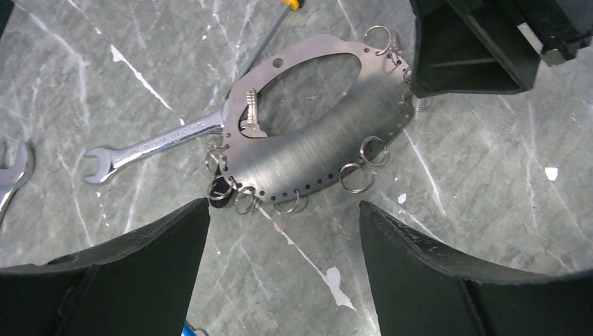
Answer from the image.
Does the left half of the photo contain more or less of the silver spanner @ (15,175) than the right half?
more

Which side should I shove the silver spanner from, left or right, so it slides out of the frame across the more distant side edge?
left

